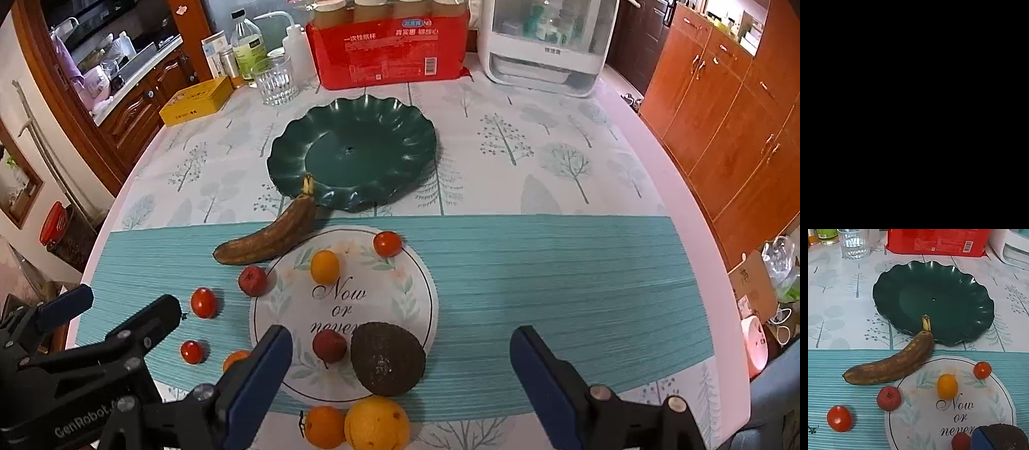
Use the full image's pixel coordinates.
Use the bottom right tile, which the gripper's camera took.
The brown overripe banana at column 893, row 362 has a depth from the camera of 29.5cm.
Pixel column 958, row 255 sits deeper in the scene than the dark green scalloped plate at column 955, row 286, by 11.7cm.
Of the two, pixel column 853, row 385 and pixel column 832, row 269, the farther is pixel column 832, row 269.
The depth at pixel column 953, row 254 is 57.7cm.
In camera coordinates, pixel column 968, row 386 has a depth of 32.4cm.
Comparing pixel column 824, row 256 with pixel column 821, row 374, the nearer to the camera is pixel column 821, row 374.
